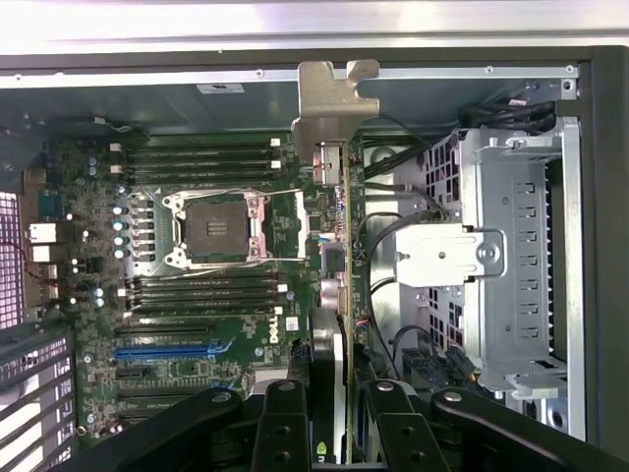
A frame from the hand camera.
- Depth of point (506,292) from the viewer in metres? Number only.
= 0.302
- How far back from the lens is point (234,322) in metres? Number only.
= 0.376
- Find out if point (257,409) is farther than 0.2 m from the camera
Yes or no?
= No
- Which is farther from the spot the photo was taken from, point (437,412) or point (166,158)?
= point (166,158)
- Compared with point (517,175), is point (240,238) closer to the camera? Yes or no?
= No
